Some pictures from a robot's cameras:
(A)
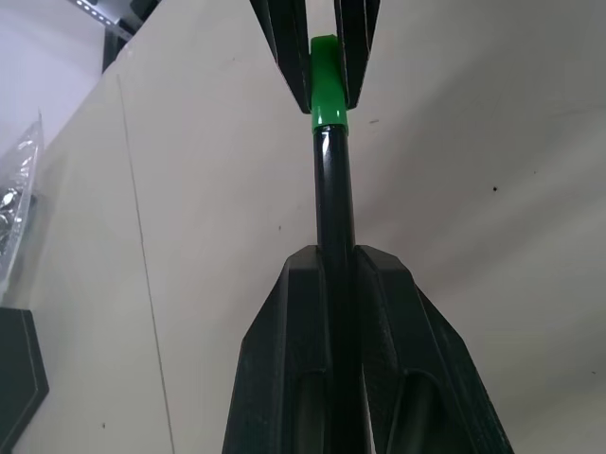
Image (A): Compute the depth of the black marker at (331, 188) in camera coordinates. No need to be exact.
around 10 centimeters
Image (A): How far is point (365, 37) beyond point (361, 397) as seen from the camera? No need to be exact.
around 2 centimeters
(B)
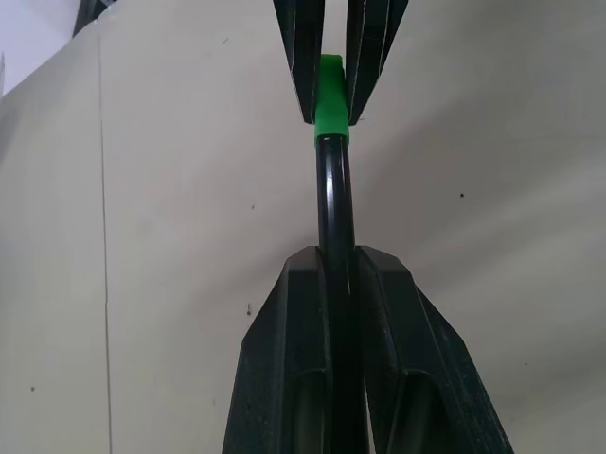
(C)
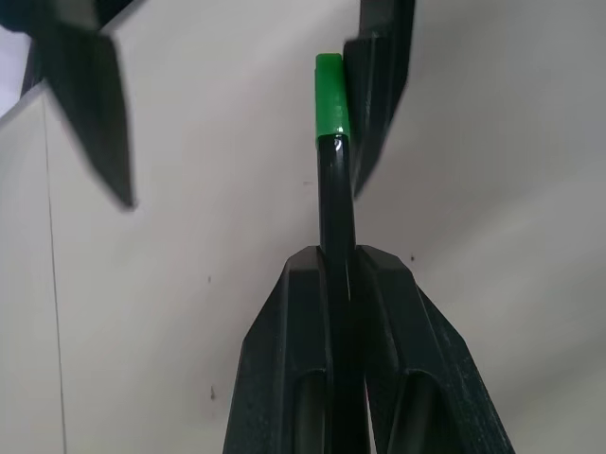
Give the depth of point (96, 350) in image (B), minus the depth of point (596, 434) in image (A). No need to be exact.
12 centimeters
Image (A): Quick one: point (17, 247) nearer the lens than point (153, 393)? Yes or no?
no
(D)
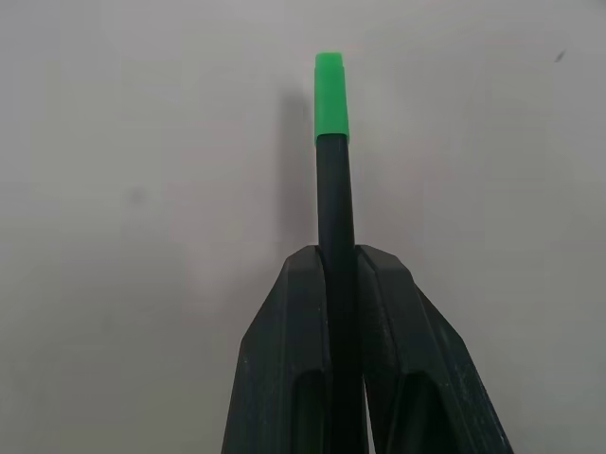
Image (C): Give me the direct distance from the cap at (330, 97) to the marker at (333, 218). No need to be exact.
around 4 centimeters
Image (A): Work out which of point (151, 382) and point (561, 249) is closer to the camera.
point (561, 249)
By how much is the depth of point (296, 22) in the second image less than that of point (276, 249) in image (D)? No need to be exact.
3 centimeters
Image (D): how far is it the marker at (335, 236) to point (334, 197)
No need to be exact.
around 1 centimeter
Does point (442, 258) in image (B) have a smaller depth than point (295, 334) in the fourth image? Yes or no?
no
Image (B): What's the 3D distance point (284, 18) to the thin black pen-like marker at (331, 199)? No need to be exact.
around 5 centimeters
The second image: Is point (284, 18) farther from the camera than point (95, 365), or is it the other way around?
point (95, 365)
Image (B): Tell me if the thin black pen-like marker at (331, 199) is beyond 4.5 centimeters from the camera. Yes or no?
yes
